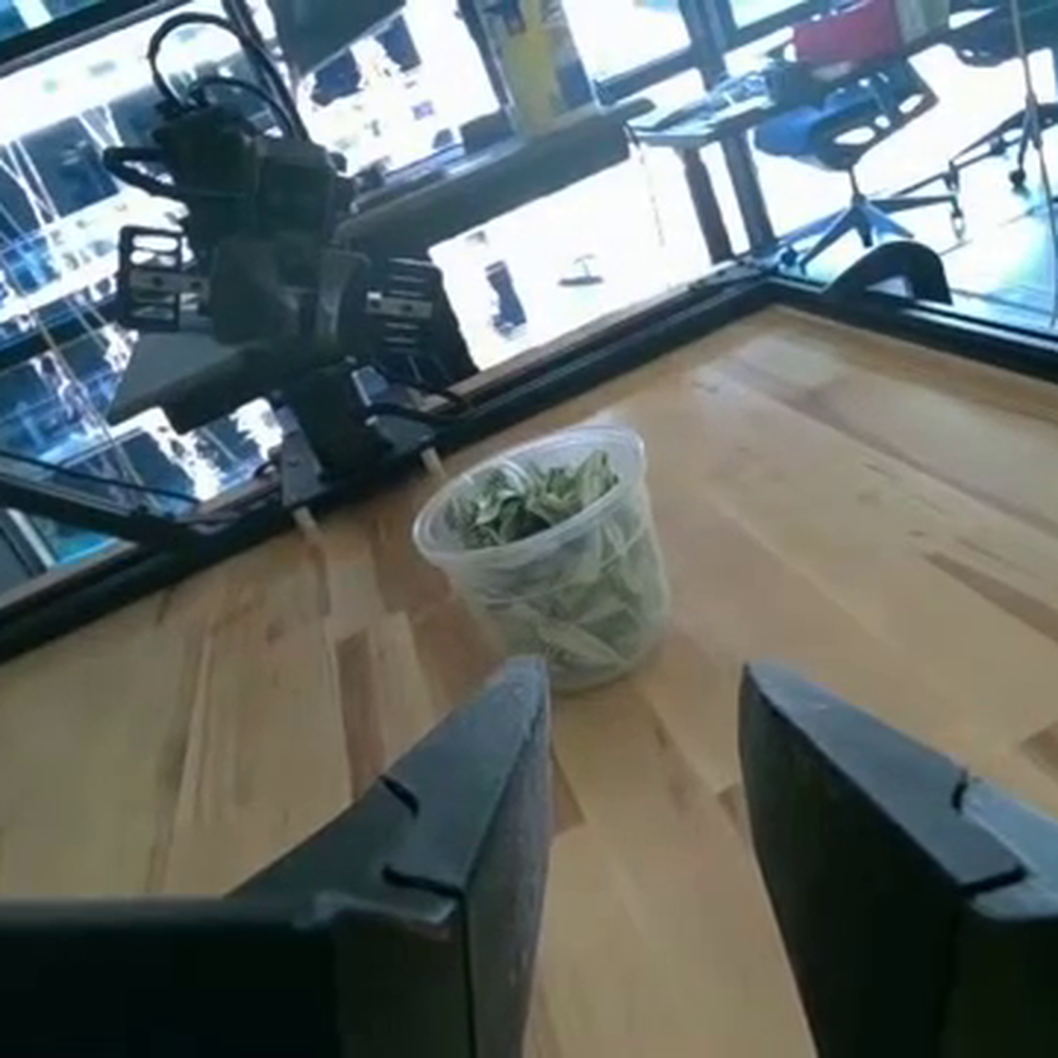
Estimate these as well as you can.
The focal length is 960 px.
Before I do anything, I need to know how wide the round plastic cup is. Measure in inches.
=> Probably around 3.3in.
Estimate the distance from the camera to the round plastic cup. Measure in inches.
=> That's 15.3in.
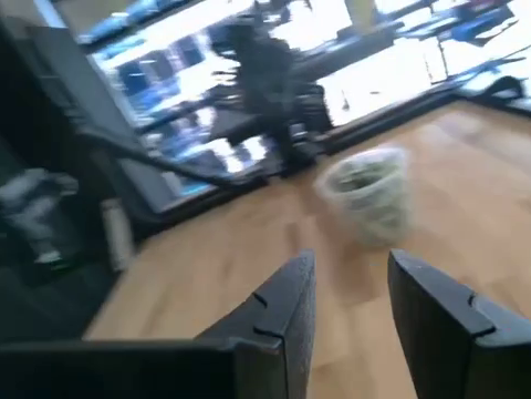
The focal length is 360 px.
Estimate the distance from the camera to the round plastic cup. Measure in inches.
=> That's 15.1in.
